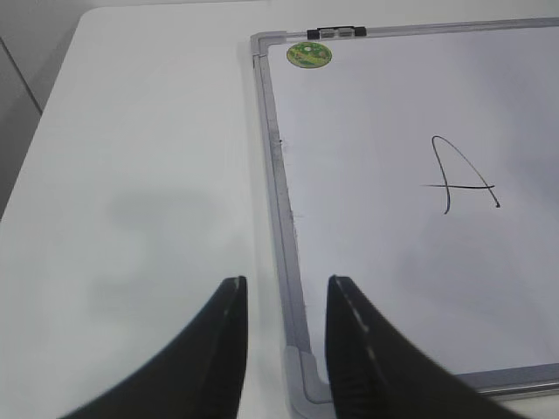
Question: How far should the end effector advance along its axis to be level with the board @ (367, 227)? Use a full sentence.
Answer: The board @ (367, 227) lies ahead of the gripper tips, along the gripper axis, by 228mm.

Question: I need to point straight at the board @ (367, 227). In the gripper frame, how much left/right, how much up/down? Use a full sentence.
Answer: To line the gripper up with the board @ (367, 227) in its own frame, it should move 70mm right and 83mm down.

